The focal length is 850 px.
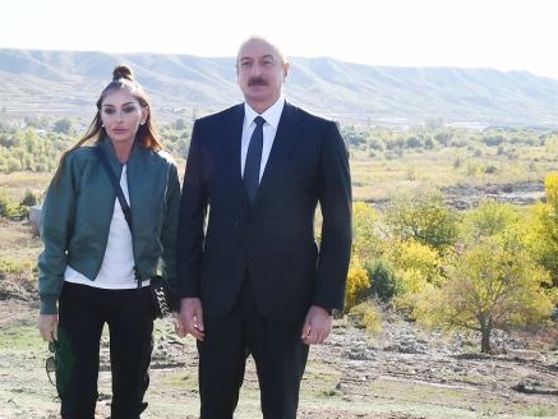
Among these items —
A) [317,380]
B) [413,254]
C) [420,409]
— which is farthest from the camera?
[413,254]

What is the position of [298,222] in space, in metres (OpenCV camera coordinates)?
(0.10, 0.08, 4.94)

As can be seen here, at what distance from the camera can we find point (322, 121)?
499 centimetres

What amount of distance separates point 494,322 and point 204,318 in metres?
28.1

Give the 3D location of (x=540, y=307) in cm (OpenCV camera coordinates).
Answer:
(906, 340, 3104)

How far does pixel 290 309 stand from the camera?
4933 mm

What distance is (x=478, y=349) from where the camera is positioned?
31.3m

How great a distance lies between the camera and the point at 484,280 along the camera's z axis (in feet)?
100

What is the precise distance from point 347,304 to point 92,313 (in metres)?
30.3

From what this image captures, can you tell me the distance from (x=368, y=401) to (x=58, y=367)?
13200 mm

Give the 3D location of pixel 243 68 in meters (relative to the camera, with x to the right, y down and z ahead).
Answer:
(-0.21, -0.82, 4.92)

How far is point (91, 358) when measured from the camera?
5153mm

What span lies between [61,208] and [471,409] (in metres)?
14.1

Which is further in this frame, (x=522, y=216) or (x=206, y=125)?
(x=522, y=216)

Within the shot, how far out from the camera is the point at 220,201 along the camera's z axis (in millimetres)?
4938

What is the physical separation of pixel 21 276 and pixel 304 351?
36.8 m

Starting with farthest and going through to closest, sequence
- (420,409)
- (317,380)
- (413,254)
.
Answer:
(413,254), (317,380), (420,409)

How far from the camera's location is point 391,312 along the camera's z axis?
117 feet

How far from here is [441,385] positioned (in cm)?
2164

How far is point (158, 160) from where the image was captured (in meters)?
5.15

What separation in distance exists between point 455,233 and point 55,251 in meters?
45.6

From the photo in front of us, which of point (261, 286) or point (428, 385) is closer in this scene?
point (261, 286)

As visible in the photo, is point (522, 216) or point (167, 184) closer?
point (167, 184)
